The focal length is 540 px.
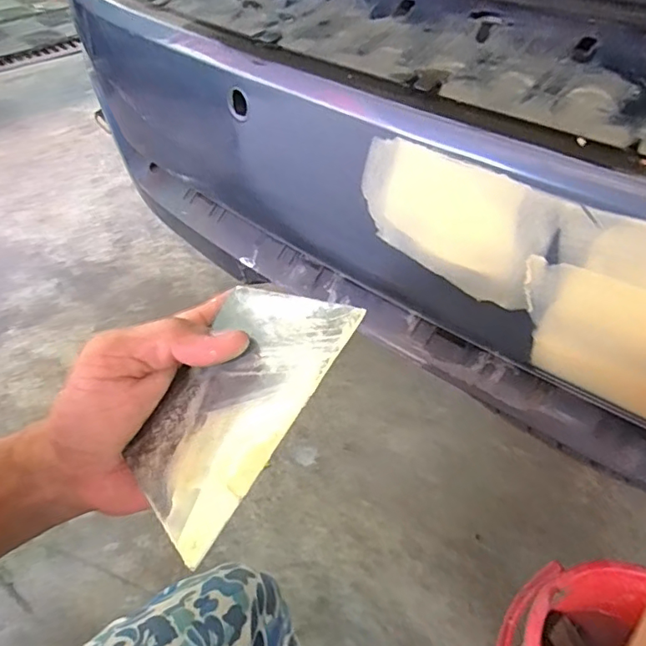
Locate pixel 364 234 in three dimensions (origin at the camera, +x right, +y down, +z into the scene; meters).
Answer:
(0.028, -0.059, 0.360)

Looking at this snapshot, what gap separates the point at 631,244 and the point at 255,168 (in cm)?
26.2

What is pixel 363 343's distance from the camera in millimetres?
1182

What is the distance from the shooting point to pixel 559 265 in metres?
0.280

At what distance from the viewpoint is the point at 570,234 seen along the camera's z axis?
0.877 ft

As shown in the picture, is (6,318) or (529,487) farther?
(6,318)

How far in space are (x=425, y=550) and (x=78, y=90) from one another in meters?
2.026

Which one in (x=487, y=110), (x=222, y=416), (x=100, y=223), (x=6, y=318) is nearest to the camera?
(x=222, y=416)

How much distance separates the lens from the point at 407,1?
0.364 metres

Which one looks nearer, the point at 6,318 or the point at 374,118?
the point at 374,118

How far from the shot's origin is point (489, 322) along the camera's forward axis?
0.332m

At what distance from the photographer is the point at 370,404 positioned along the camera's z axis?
1078 mm

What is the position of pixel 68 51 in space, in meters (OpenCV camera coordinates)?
(-1.121, -1.194, 2.366)

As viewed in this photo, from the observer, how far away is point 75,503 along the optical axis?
281 millimetres

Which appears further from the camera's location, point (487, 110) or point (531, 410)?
point (531, 410)

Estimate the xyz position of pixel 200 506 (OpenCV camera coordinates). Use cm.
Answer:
(-5.0, 7.5, 22.0)

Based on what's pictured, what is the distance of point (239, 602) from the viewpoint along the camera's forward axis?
1.999 feet

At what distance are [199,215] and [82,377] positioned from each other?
0.348m

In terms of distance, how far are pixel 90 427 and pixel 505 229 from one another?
0.761ft

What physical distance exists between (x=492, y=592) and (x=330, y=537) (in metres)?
0.261

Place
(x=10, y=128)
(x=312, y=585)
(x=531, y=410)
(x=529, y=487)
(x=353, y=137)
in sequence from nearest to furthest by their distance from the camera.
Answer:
(x=353, y=137), (x=531, y=410), (x=312, y=585), (x=529, y=487), (x=10, y=128)

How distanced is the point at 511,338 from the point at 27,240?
1.417m

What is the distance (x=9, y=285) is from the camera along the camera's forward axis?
4.227 feet
